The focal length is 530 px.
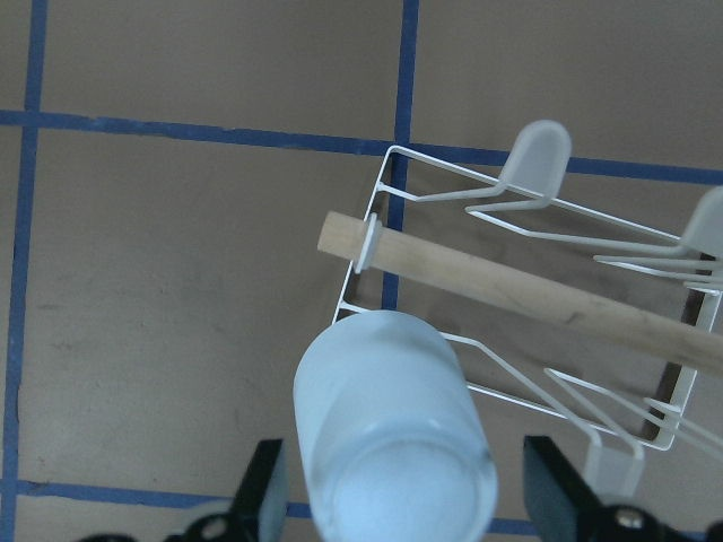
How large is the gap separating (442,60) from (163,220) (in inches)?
8.11

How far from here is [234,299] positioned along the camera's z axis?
339mm

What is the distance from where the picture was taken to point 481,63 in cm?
33.6

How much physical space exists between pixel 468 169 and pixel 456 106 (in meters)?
0.043

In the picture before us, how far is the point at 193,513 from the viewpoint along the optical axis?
0.341 meters

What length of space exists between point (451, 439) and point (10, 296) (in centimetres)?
30.7

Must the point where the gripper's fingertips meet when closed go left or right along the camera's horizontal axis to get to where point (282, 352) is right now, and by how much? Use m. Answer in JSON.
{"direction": "left", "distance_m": 0.064}

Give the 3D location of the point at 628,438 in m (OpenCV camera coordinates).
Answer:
(0.173, 0.109, 0.342)

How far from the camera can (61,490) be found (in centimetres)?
34.2

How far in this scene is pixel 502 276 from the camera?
16.8cm

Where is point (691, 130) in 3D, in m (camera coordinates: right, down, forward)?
(0.212, -0.091, 0.338)

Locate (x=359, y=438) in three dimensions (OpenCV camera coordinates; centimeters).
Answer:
(-0.1, 5.5, 17.4)

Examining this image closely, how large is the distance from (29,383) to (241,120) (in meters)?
0.219

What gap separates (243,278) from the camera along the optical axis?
0.339m

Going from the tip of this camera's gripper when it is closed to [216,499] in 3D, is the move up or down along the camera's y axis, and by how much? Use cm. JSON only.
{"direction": "down", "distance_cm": 9.2}

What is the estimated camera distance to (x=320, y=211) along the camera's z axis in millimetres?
338

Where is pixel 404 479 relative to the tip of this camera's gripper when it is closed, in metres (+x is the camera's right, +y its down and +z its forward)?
(0.002, 0.012, 0.016)

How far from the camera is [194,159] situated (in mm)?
337

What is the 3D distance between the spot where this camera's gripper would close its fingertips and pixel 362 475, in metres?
0.021

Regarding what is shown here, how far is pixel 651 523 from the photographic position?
0.343 feet

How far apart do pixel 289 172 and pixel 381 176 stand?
5.9cm
